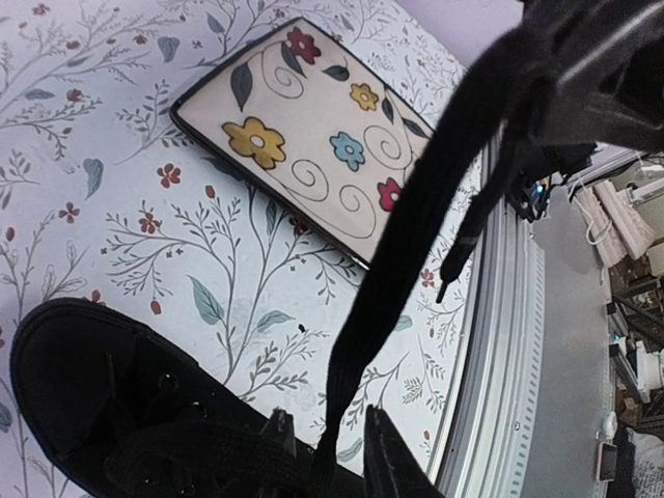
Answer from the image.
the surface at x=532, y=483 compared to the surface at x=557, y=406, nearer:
surface at x=532, y=483
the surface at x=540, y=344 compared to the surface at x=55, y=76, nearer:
surface at x=55, y=76
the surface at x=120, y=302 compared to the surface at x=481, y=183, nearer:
surface at x=120, y=302
